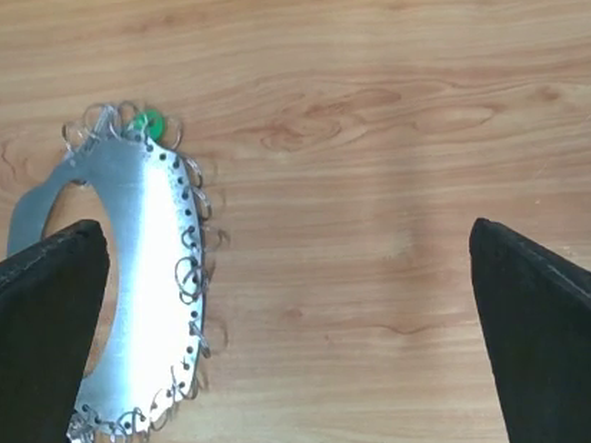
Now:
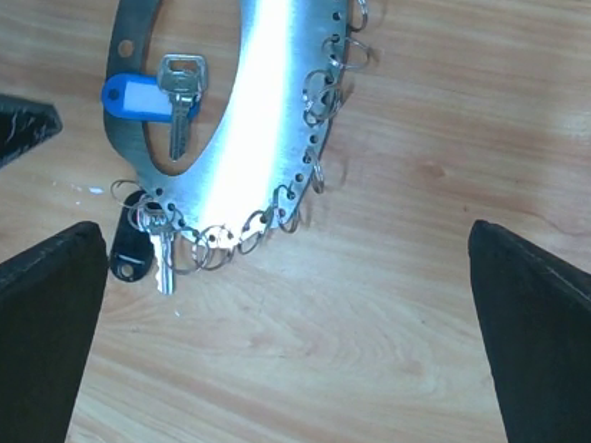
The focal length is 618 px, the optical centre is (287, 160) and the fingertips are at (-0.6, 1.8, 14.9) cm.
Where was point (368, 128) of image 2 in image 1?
[235, 293]
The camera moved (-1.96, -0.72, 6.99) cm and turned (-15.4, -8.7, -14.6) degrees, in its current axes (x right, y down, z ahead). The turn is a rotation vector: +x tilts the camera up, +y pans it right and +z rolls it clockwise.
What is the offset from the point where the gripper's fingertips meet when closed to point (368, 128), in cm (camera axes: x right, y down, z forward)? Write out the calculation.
Match in image 1: (235, 293)
Lens distortion: small
Without the rotation = (235, 293) rotated by (15.4, 8.7, 14.6) degrees = (318, 121)
Parallax in x = 318 - 368 = -50 px
Pixels from centre = 318 - 287 = 31 px
Depth = (focal length · move right - pixels from centre · move ahead) / parallax = (618 · (-1.96) - 31 · 6.99) / (-50) = (-1211.28 - 216.69) / (-50) = -1427.97 / (-50) = 28.6 cm
Right of the camera = (x - centre x) · depth / focal length = (368 - 287) · 28.6 / 618 = 3.7 cm
Down from the camera = (y - centre y) · depth / focal length = (128 - 160) · 28.6 / 618 = -1.5 cm
From the fingertips = (right, down, depth) - fingertips = (3.7, -1.5, 28.6) - (-0.6, 1.8, 14.9) = (4.3, -3.3, 13.7) cm
Between the fingers? no
